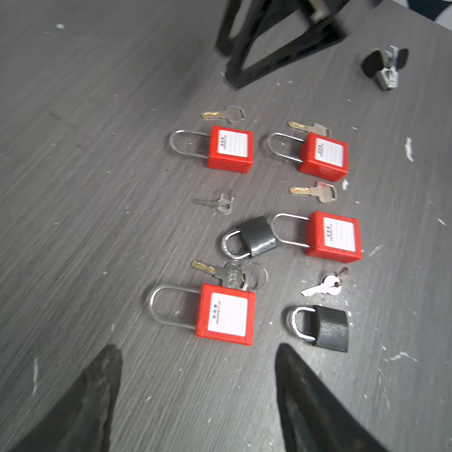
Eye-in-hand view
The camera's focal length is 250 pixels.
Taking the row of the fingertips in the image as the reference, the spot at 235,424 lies below it.
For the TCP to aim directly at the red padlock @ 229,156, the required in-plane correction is 3.8 cm right and 2.3 cm up.
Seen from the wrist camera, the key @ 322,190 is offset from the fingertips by 14.3 cm right.
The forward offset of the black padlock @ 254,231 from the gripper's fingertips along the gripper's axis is 14.7 cm.
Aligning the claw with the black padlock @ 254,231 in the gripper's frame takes 5.9 cm right and 3.3 cm down.
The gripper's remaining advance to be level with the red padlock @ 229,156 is 19.2 cm.
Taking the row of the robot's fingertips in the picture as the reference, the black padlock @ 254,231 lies above it.
